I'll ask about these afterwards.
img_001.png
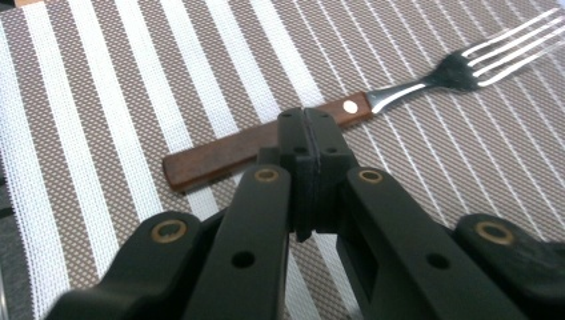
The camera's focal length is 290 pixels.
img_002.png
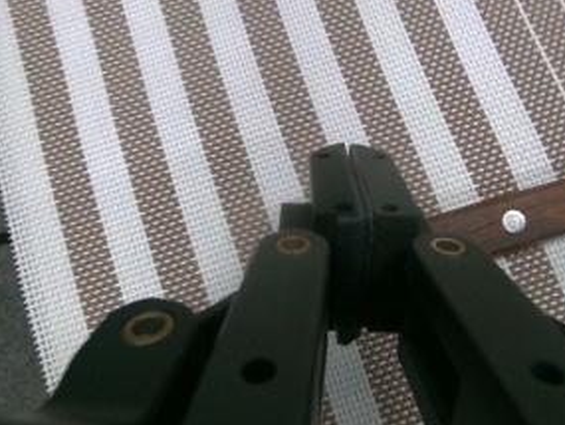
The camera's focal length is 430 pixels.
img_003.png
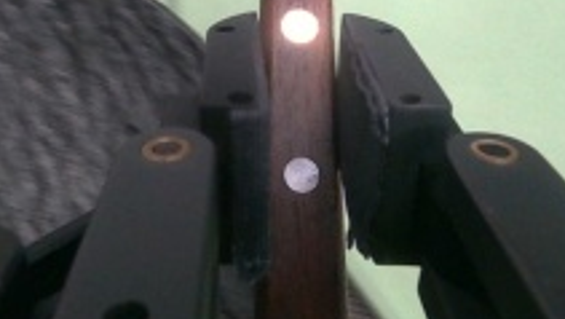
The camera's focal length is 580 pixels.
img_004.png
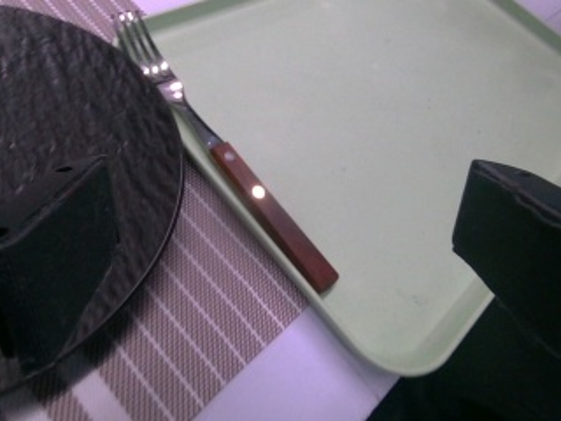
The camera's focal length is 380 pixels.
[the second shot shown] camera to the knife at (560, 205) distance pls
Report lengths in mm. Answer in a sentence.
From the lens, the knife at (560, 205) is about 98 millimeters away.

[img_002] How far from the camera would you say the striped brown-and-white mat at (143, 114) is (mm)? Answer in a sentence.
The striped brown-and-white mat at (143, 114) appears at a camera distance of 125 millimeters.

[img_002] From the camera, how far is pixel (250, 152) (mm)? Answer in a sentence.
By my estimate, pixel (250, 152) is 120 millimeters from the camera.

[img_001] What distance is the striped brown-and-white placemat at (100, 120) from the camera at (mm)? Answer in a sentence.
The striped brown-and-white placemat at (100, 120) appears at a camera distance of 133 millimeters.

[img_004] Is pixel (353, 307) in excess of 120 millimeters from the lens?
yes

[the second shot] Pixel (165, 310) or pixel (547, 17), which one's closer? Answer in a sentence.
Of the two, pixel (547, 17) and pixel (165, 310), the one nearest the camera is pixel (165, 310).

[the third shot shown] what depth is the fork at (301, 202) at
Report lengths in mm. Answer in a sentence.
The fork at (301, 202) lies at roughly 95 millimeters from the camera.

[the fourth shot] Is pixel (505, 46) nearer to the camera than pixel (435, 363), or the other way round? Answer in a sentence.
Between pixel (435, 363) and pixel (505, 46), the one more in the foreground is pixel (435, 363).

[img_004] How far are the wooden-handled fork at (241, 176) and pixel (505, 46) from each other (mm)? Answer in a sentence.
The Euclidean distance from the wooden-handled fork at (241, 176) to pixel (505, 46) measures 316 millimeters.

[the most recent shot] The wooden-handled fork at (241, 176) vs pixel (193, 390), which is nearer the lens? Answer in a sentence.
Looking at the wooden-handled fork at (241, 176) and pixel (193, 390), what sits nearer the lens is pixel (193, 390).

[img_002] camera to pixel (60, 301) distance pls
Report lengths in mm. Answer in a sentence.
Pixel (60, 301) lies at roughly 117 millimeters from the camera.

